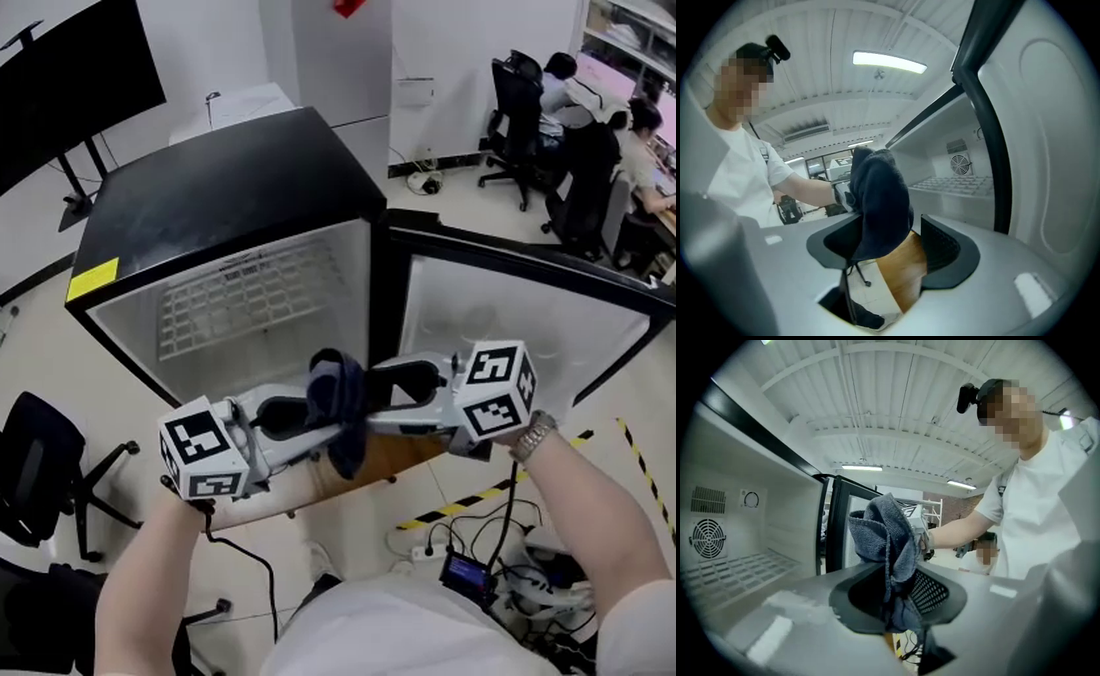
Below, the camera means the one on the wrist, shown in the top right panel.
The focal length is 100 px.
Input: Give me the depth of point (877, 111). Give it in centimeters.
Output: 295.7 cm.
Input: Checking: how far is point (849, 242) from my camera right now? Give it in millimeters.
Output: 70 mm.
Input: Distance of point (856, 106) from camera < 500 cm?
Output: Yes.
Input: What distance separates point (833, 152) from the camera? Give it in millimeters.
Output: 4379 mm.
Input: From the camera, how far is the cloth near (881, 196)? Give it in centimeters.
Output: 9.2 cm.
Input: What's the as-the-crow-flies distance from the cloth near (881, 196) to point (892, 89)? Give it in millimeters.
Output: 2864 mm.
